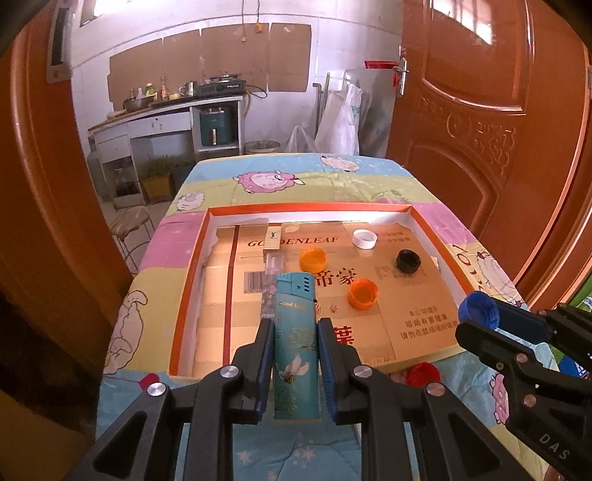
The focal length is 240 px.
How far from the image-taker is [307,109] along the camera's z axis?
1861 mm

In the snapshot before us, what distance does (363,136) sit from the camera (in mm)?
1577

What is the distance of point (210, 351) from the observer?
0.610 ft

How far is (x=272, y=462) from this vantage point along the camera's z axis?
0.12 m

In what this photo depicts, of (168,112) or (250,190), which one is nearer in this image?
(250,190)

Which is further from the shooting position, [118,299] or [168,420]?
[118,299]

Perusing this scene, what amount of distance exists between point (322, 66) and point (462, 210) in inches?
69.49

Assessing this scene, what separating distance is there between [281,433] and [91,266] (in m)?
0.23

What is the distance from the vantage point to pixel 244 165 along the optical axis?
53.3 cm

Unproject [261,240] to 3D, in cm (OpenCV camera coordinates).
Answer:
(-4.3, 0.0, 30.5)

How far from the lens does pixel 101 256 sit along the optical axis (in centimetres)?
19.0

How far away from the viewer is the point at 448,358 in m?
0.18

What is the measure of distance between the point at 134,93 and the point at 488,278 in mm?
2485

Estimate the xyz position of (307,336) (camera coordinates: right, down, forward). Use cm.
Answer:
(0.6, 4.7, 11.3)

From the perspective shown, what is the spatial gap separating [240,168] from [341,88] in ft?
5.97

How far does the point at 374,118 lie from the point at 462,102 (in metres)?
1.00

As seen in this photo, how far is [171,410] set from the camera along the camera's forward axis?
5.7 cm

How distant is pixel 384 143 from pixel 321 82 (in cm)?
86.7

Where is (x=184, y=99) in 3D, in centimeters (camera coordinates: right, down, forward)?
(-73.1, -96.1, 128.6)

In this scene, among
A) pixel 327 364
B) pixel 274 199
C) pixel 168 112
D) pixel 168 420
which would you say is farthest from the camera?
pixel 168 112

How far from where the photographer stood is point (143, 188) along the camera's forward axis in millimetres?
1599

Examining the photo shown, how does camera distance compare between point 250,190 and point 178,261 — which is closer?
point 178,261

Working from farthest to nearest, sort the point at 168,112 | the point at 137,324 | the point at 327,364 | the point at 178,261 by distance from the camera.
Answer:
the point at 168,112 > the point at 178,261 > the point at 137,324 > the point at 327,364
